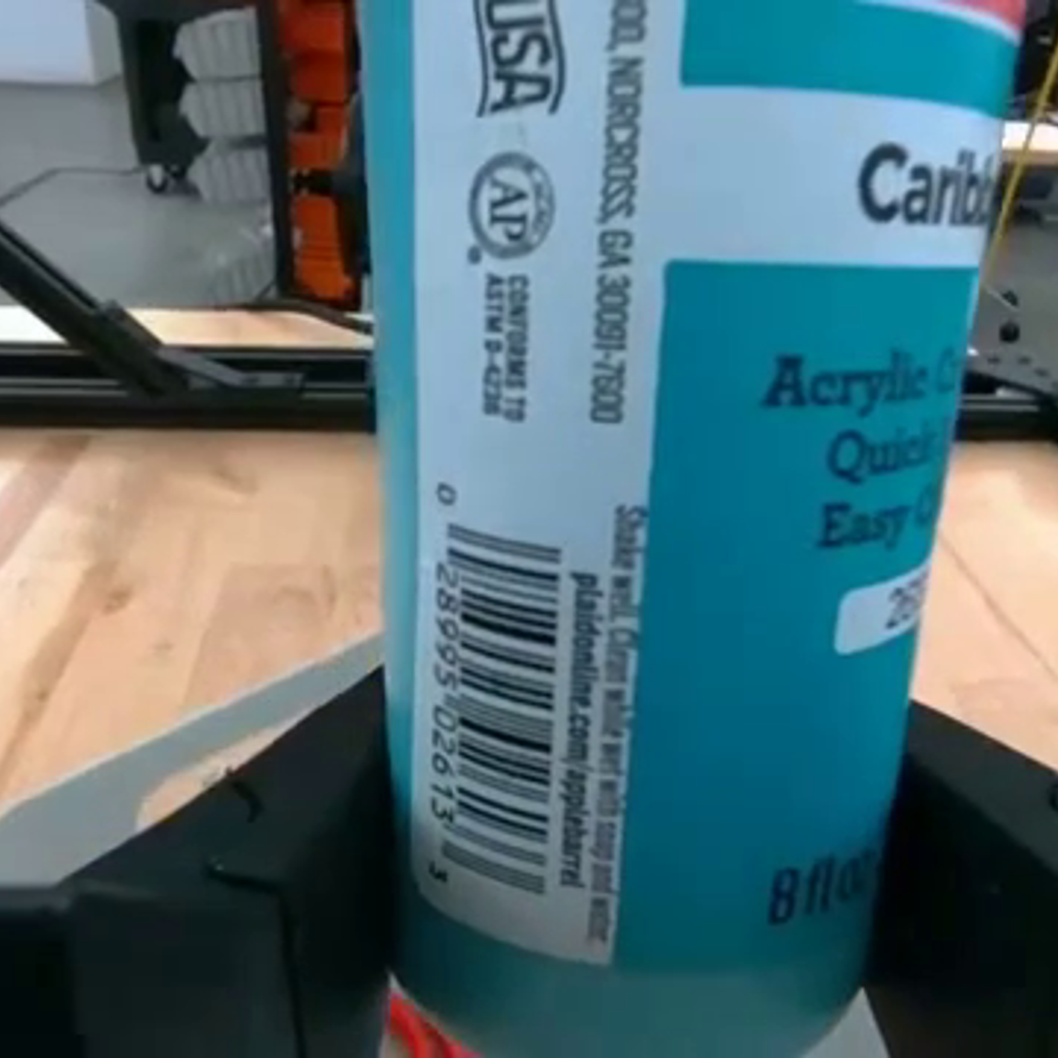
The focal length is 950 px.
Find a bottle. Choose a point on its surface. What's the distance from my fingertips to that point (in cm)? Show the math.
Where the fingertips would meet: pixel (607, 698), depth ≈ 10.9 cm
Bottle: pixel (689, 174), depth ≈ 5.6 cm
Ahead = object depth − fingertip depth = 5.6 − 10.9 = -5.3 cm
Right of the fingertips ≈ 0.0 cm
Down from the fingertips ≈ -4.0 cm
Distance = √(ahead² + right² + down²) = √((-5.3)² + 0.0² + (-4.0)²) = 6.6 cm
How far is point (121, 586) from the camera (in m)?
0.388
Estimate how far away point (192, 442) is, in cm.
49.5
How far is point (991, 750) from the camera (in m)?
0.080
